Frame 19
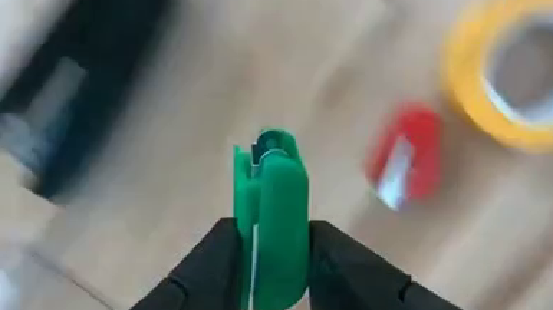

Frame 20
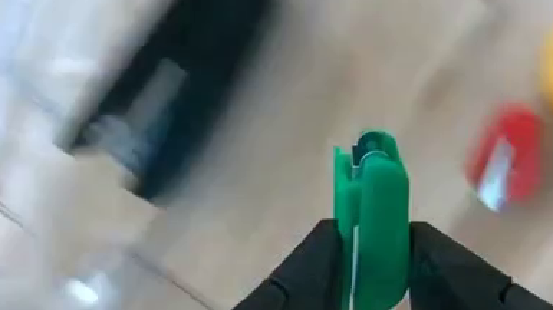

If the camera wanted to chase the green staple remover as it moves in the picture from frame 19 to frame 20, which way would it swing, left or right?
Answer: right
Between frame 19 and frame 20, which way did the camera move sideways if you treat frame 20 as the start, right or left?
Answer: right
